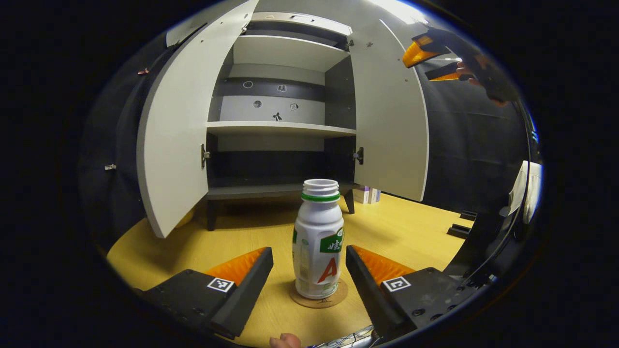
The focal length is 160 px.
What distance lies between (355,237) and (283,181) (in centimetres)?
33.3

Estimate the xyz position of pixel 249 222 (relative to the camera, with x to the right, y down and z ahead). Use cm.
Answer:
(-20.7, 18.3, 48.9)

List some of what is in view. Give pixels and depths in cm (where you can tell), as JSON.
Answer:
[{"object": "wooden table", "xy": [411, 241], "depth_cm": 34.0}, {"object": "bottle", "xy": [318, 240], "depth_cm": 14.9}, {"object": "coaster", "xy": [319, 298]}]

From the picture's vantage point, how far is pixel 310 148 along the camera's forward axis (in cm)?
71.7

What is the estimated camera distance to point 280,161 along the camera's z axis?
672 mm

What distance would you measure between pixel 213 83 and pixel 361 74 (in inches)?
19.07

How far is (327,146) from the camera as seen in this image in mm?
696

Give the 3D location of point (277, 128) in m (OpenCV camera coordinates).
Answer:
(-0.093, -0.158, 0.431)

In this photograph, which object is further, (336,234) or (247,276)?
(336,234)

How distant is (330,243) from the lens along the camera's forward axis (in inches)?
5.91

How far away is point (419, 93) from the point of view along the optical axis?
251mm

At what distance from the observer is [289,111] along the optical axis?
0.679 meters

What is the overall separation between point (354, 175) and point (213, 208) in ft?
1.558

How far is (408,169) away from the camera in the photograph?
0.327m

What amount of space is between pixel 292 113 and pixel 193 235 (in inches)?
27.57

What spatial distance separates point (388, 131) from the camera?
1.215ft

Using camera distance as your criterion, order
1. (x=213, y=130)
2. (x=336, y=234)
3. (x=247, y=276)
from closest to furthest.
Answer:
(x=247, y=276), (x=336, y=234), (x=213, y=130)

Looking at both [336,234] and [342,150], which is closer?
[336,234]
